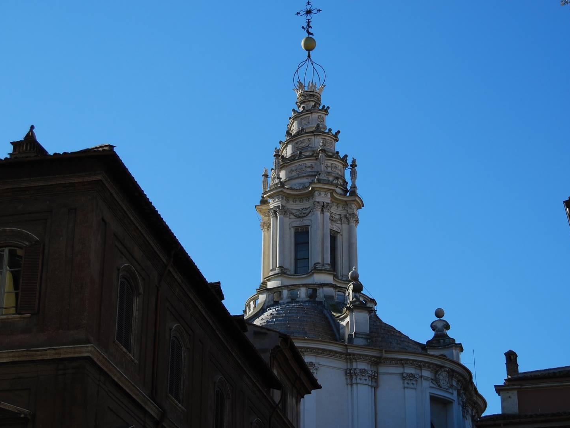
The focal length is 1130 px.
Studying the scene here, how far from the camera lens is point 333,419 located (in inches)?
2259

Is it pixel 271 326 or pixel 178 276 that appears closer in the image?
pixel 178 276

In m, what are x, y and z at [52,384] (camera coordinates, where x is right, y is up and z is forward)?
(-4.29, -3.14, 20.86)

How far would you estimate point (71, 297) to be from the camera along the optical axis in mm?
21747

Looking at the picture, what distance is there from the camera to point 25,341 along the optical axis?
70.1ft

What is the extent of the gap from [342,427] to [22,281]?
37347 mm

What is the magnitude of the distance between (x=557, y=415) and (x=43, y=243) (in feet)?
84.8

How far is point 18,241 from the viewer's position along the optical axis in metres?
22.5

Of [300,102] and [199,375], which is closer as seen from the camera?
[199,375]

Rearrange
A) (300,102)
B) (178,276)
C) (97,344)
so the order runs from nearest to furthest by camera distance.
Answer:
1. (97,344)
2. (178,276)
3. (300,102)

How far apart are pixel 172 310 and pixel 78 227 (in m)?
4.92

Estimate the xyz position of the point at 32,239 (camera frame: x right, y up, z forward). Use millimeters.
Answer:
(-4996, -498, 22444)

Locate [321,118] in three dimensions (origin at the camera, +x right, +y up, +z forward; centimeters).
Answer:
(235, 614, 7260)

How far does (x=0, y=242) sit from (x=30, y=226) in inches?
25.5

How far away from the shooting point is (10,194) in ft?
75.2

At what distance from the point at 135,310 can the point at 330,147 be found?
156 ft

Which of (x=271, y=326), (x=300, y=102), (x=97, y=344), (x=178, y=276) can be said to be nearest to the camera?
(x=97, y=344)

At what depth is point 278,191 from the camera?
67.4 meters

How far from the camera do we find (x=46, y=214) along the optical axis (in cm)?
2269

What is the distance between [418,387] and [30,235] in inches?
1540

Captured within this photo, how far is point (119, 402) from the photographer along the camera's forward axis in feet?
73.3

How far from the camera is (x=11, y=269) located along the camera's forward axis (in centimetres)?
2245
